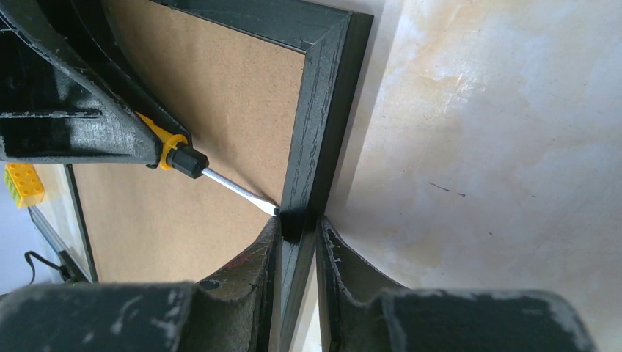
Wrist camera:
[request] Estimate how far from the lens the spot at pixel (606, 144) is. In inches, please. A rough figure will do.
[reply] about 3 inches
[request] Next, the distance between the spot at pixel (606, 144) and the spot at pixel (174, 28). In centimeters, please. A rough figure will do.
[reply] about 18 centimeters
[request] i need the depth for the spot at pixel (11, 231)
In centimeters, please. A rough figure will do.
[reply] about 72 centimeters
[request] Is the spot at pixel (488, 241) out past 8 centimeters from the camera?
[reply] yes
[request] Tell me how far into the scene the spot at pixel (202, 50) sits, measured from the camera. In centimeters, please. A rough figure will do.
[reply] about 16 centimeters
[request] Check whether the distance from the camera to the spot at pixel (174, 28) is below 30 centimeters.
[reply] yes
